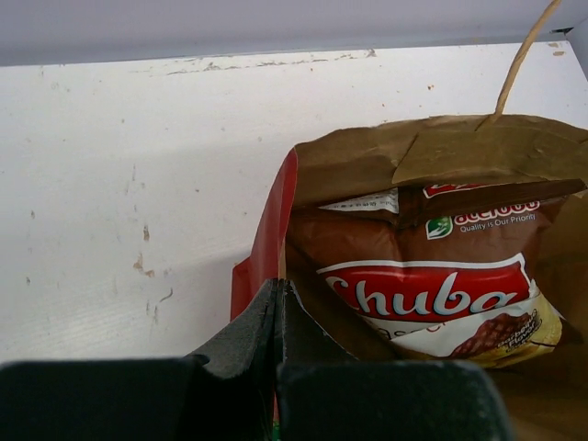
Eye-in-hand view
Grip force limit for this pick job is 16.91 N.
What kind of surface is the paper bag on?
A scuffed white surface

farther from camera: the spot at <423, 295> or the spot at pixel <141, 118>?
The spot at pixel <141, 118>

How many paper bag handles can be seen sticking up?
Just one

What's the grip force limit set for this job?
The grip force limit is 16.91 N.

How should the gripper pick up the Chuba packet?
Pinch it gently by an edge so the bag doesn't burst or its contents get crushed.

